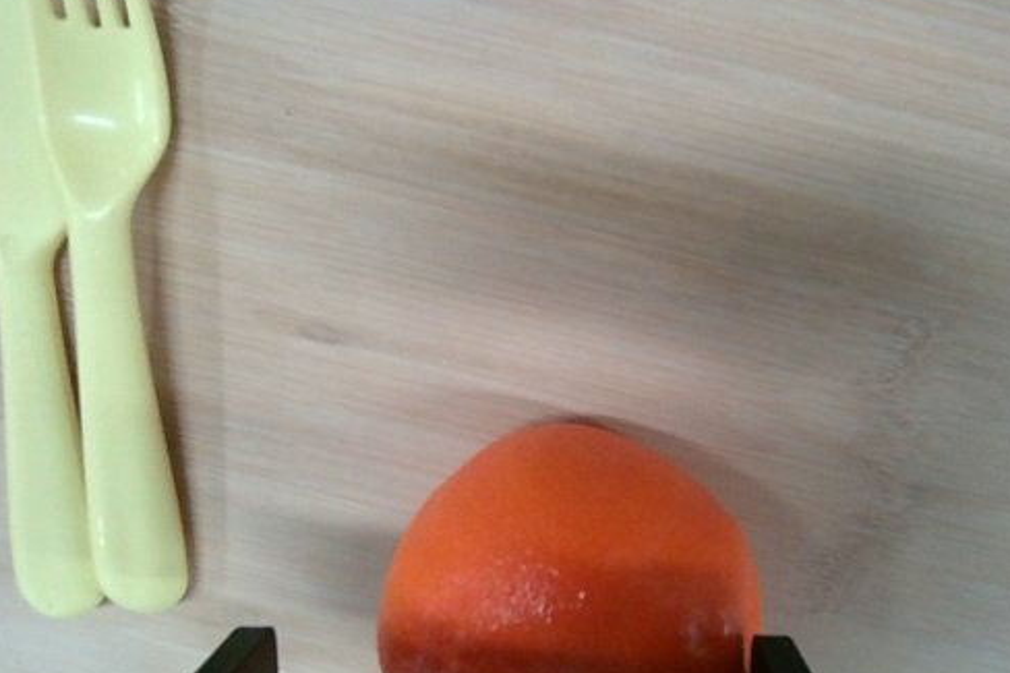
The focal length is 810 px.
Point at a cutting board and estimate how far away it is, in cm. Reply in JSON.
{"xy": [804, 179], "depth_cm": 15.5}
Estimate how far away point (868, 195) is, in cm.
15.5
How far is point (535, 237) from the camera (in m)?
0.163
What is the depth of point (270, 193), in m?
0.164
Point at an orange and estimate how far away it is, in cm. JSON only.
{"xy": [570, 613], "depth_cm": 13.7}
